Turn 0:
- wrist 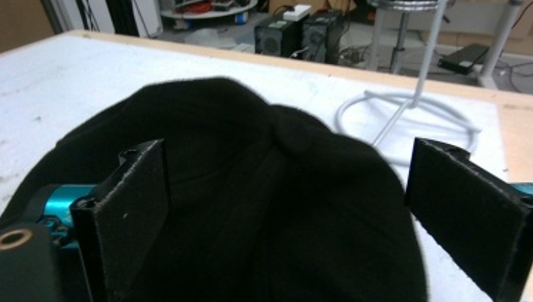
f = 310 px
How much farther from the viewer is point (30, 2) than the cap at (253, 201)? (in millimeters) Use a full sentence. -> Relative to the cap at (253, 201), point (30, 2) is further back by 1520 millimeters.
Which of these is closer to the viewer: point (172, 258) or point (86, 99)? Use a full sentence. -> Comparing how far point (172, 258) and point (86, 99) are from the camera, the nearer is point (172, 258).
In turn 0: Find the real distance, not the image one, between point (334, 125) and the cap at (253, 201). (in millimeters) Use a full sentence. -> Going straight from point (334, 125) to the cap at (253, 201) covers 221 millimeters.
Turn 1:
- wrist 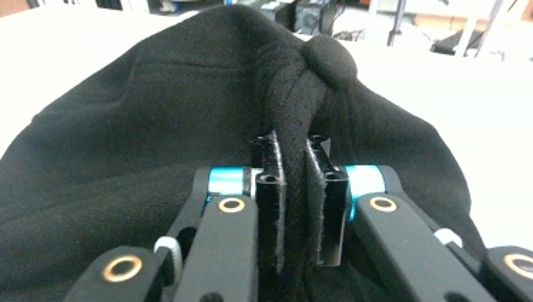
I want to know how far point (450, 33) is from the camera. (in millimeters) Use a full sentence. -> The scene depth at point (450, 33) is 2160 millimeters.
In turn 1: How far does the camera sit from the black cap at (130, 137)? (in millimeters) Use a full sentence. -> The z-distance from the camera to the black cap at (130, 137) is 145 millimeters.
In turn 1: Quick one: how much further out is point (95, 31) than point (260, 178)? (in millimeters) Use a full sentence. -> With point (260, 178) set to zero depth, point (95, 31) sits at 387 millimeters.
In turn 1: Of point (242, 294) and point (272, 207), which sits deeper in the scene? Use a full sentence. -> Between point (272, 207) and point (242, 294), the one that lies farther from the camera is point (272, 207).
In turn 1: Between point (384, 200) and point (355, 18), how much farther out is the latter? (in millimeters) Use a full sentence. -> With point (384, 200) set to zero depth, point (355, 18) sits at 2299 millimeters.
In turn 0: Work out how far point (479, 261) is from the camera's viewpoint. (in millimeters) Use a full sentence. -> The camera sees point (479, 261) at a depth of 75 millimeters.
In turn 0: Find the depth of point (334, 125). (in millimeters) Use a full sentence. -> The distance from the camera to point (334, 125) comes out to 340 millimeters.
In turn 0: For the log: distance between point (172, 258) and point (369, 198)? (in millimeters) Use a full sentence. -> The 3D distance between point (172, 258) and point (369, 198) comes to 103 millimeters.
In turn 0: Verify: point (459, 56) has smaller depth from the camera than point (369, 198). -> No
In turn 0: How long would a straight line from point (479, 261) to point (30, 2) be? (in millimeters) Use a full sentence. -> Point (30, 2) lies at a distance from point (479, 261) of about 2270 millimeters.
